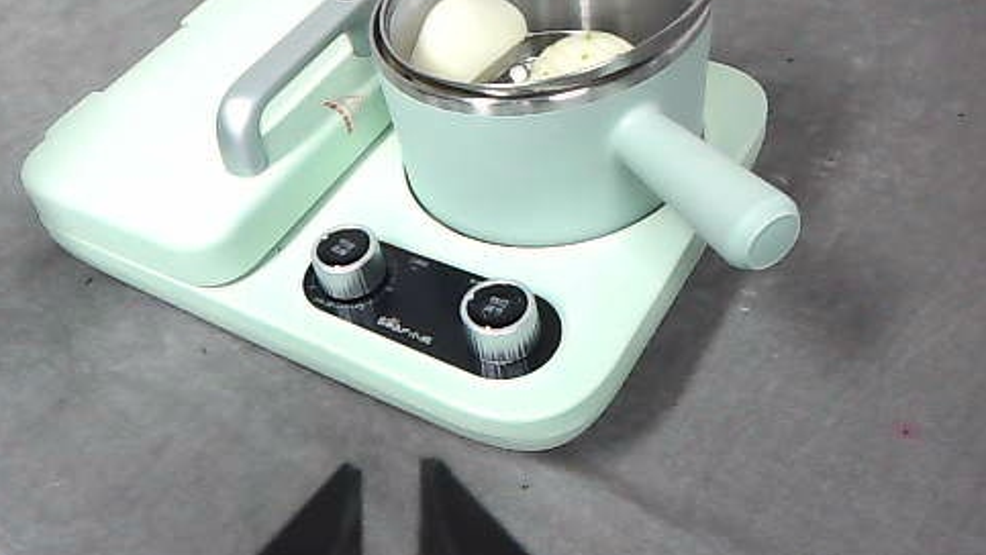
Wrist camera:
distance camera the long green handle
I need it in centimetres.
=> 35.2
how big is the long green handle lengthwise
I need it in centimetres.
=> 8.7
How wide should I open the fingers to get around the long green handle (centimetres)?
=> 2.9
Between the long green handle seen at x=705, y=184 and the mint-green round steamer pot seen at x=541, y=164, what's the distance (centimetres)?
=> 7.3
